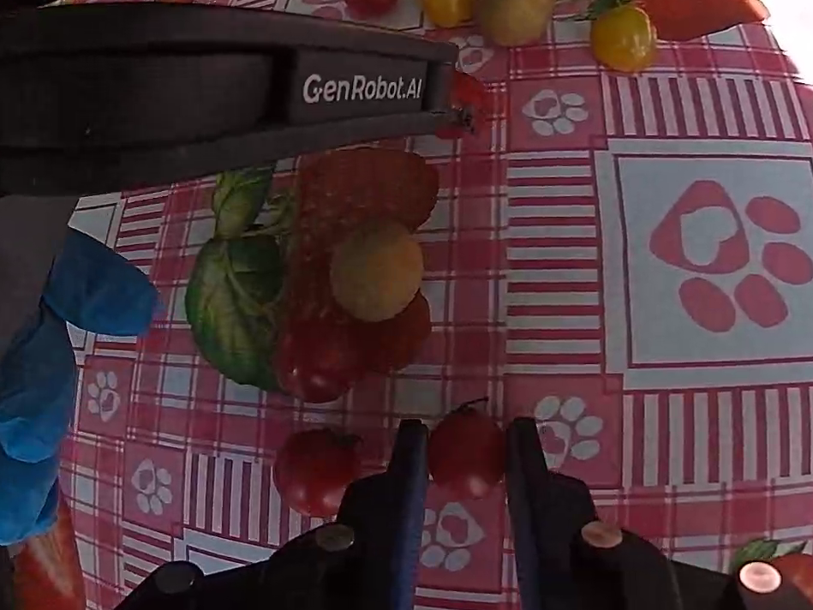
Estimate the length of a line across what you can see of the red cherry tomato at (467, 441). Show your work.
Real size ≈ 2.3 cm
Opposite edges: (467, 403), (467, 498)
Size in the image = 498 - 403 = 95 px
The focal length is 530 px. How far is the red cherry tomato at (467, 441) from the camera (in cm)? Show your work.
Depth = focal length × real size / size in the image = 530 × 2.3 / 95 = 12.8 cm
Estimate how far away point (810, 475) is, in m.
0.110
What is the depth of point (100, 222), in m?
0.180
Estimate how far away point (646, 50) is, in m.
0.139
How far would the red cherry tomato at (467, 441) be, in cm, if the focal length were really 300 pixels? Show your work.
Depth = focal length × real size / size in the image = 300 × 2.3 / 95 = 7.3 cm
